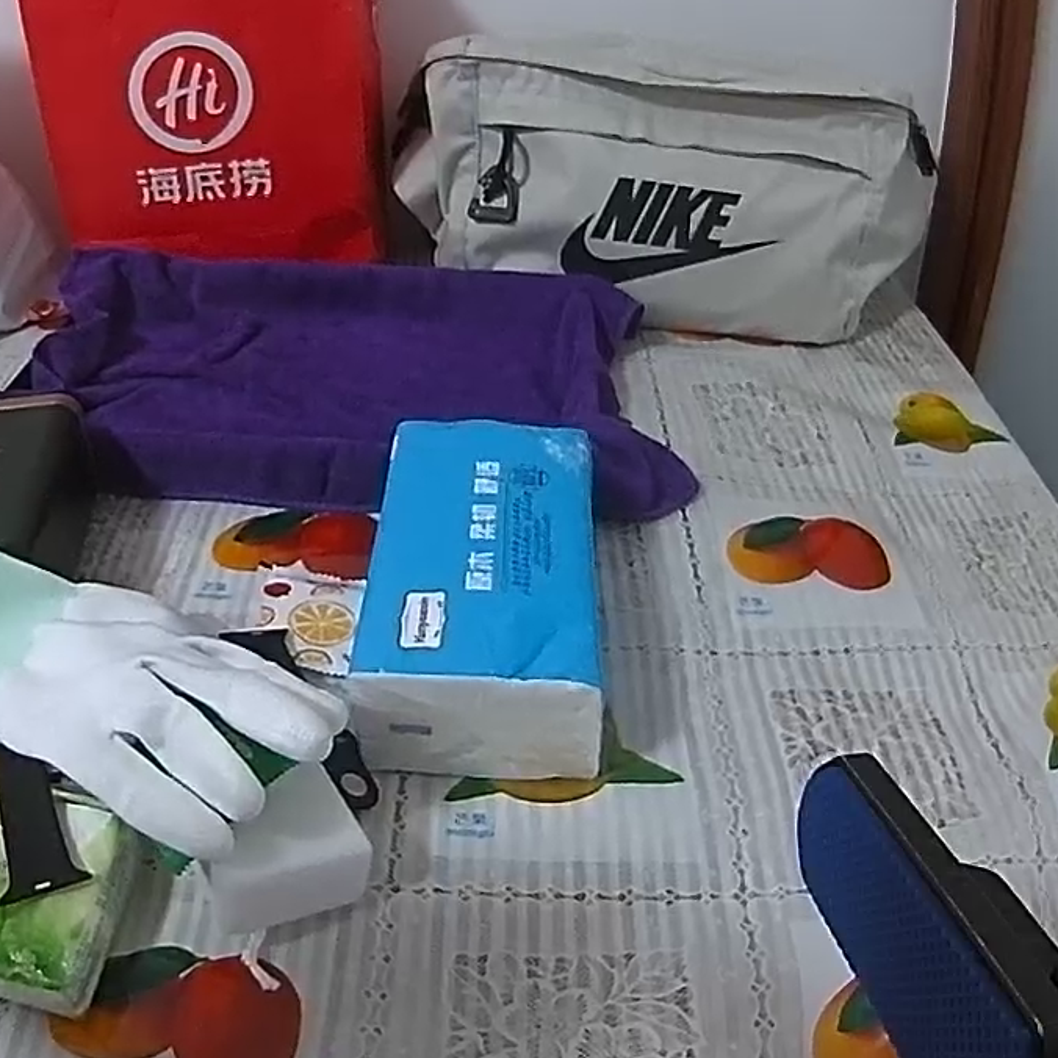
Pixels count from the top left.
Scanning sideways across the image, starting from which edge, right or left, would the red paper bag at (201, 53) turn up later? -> right
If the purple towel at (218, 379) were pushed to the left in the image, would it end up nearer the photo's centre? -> no
